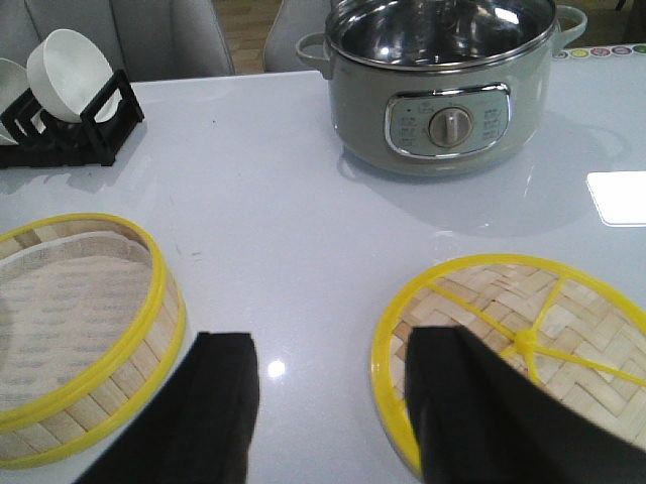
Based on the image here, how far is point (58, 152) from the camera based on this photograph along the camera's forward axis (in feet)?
2.195

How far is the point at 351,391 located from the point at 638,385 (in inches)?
7.89

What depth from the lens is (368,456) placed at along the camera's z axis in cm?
35.7

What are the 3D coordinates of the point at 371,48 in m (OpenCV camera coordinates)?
(0.062, -0.217, 0.596)

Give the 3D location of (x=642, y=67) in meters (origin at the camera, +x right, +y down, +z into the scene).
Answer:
(0.439, -0.222, 0.681)

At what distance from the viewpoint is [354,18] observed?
583 mm

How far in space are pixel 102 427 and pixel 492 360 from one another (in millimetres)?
376

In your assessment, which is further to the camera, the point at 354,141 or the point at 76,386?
the point at 354,141

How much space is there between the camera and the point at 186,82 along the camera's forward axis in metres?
0.821

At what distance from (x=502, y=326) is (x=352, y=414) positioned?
0.431ft

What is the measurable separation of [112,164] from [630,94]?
680 mm

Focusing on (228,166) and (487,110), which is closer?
(487,110)

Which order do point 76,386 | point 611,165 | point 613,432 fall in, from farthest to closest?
point 611,165
point 76,386
point 613,432

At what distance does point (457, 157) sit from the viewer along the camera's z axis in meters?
0.512

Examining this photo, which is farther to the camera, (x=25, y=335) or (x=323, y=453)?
(x=25, y=335)

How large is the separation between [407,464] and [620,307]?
209 mm

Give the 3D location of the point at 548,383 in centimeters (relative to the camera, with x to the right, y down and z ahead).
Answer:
(15.6, 10.4, 34.1)

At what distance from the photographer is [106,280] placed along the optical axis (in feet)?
1.546

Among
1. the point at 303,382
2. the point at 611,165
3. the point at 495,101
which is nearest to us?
the point at 303,382

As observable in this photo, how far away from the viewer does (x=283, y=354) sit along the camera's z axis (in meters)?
0.426

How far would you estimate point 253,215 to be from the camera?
562 mm

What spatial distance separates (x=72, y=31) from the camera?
2.088 feet

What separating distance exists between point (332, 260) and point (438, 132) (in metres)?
0.163
